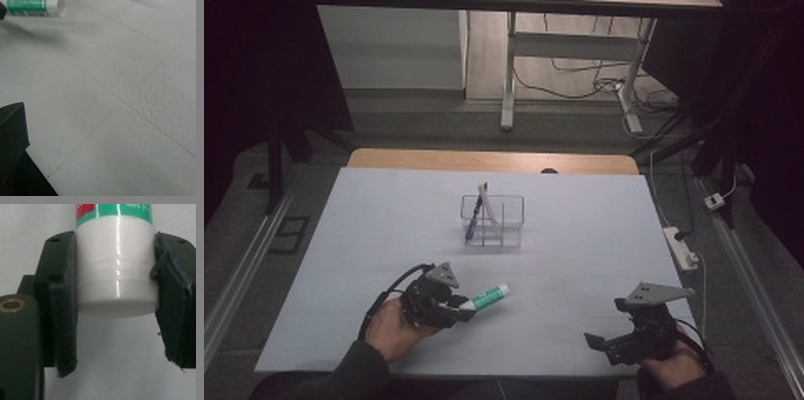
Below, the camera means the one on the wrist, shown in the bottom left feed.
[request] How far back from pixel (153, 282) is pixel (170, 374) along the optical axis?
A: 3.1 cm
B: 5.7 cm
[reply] B: 5.7 cm
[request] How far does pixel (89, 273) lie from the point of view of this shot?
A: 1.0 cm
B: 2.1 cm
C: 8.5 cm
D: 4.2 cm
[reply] C: 8.5 cm
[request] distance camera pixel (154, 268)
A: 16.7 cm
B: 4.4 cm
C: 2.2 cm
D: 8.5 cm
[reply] D: 8.5 cm
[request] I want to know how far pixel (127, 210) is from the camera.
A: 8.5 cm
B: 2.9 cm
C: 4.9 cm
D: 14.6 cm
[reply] A: 8.5 cm
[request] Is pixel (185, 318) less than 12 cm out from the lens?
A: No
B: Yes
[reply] B: Yes
